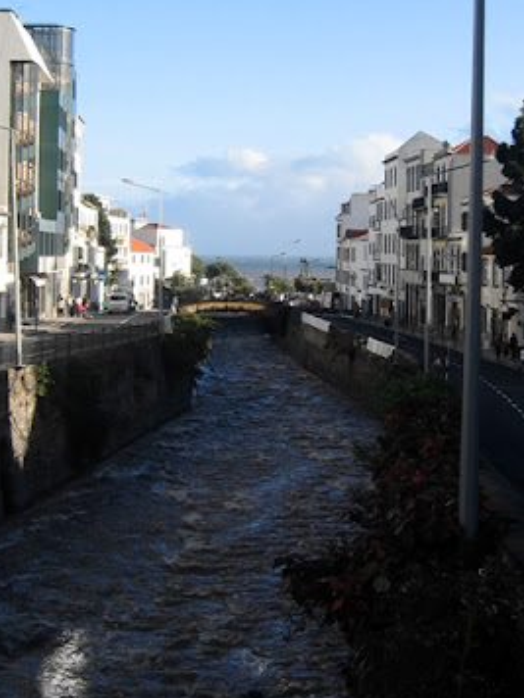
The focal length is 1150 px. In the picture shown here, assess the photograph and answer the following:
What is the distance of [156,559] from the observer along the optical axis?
25.7 m

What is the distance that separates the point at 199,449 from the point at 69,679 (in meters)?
25.7

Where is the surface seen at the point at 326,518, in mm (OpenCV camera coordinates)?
(1634, 4255, 29592)

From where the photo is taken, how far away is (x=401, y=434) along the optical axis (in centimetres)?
1916

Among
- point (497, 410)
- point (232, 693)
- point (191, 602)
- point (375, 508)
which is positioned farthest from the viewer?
point (497, 410)

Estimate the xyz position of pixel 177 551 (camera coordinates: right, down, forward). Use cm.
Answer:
(-190, 454, 2646)

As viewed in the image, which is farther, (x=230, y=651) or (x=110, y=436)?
(x=110, y=436)

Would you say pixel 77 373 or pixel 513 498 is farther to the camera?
pixel 77 373

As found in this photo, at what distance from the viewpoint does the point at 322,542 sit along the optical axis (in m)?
26.0

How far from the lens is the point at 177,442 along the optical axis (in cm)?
4554

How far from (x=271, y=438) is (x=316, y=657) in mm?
28239

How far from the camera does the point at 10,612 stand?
2125 cm

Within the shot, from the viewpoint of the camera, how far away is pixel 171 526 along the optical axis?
29.4 metres

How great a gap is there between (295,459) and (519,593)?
30789 mm

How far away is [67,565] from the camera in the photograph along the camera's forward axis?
24818 mm

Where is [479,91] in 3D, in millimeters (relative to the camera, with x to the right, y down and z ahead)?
(2309, -2727, 11996)

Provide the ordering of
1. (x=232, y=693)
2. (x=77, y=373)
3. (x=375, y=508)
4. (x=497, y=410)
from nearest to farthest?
(x=375, y=508), (x=232, y=693), (x=77, y=373), (x=497, y=410)

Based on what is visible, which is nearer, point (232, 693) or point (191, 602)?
point (232, 693)

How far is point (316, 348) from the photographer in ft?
261

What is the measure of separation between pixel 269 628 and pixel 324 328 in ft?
187

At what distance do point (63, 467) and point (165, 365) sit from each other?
18838mm

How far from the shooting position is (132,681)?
17864 mm

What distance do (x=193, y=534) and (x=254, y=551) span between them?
262cm
